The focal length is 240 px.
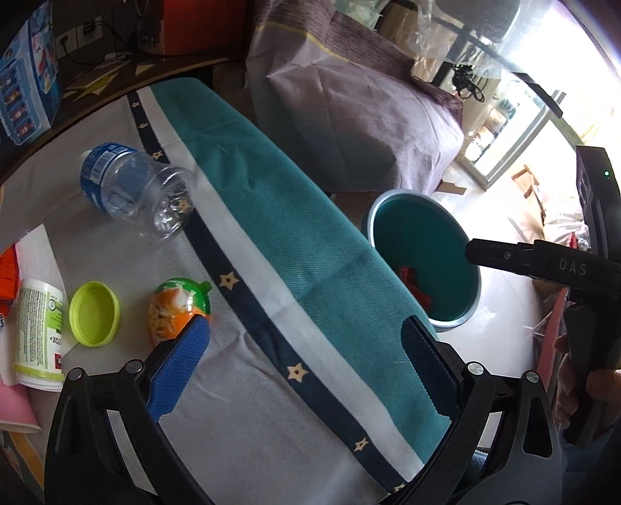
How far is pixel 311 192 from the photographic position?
245 millimetres

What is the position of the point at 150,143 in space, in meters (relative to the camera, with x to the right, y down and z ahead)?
(-0.193, -0.137, 0.233)

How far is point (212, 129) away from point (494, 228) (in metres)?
1.597

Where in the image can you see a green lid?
[93, 313]

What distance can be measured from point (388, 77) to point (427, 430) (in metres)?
0.718

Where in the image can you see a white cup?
(37, 330)

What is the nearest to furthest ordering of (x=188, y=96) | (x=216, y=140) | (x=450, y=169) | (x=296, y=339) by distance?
(x=296, y=339) < (x=216, y=140) < (x=188, y=96) < (x=450, y=169)

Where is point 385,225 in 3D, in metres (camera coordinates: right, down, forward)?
(0.154, -0.049, 0.429)

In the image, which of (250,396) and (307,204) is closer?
(250,396)

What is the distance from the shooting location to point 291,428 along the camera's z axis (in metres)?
0.141

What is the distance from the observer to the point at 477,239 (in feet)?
0.453

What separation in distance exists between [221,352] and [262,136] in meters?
0.249

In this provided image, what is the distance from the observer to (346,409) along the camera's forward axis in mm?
156

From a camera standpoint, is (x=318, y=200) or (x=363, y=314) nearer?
(x=363, y=314)

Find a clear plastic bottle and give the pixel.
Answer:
(136, 194)

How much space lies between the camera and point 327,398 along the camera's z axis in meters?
0.158

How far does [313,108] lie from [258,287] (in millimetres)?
366

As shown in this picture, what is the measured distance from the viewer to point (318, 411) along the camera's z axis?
0.152 metres

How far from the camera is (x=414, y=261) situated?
1.547 feet

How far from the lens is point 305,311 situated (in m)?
0.188
